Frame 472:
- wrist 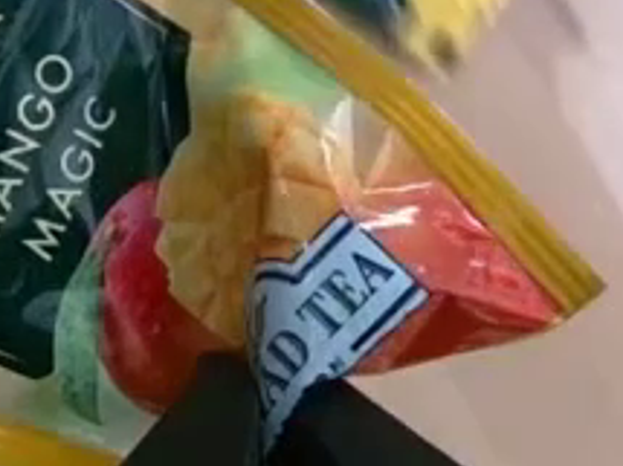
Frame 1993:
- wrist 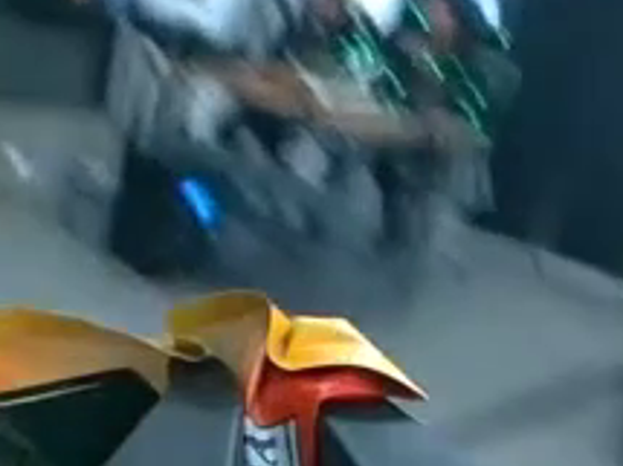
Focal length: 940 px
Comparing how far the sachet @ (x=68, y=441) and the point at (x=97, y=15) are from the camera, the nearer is the sachet @ (x=68, y=441).
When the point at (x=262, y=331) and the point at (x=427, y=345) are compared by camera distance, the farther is the point at (x=427, y=345).
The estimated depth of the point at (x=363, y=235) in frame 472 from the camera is 0.103 meters.
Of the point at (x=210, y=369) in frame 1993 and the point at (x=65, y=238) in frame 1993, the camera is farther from the point at (x=65, y=238) in frame 1993.
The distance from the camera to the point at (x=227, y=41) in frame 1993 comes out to 4.176 meters.
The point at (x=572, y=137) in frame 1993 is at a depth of 4.458 meters.
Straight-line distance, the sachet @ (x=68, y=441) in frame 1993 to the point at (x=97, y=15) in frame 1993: 5.248 meters.
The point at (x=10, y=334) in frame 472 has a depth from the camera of 0.111 meters.
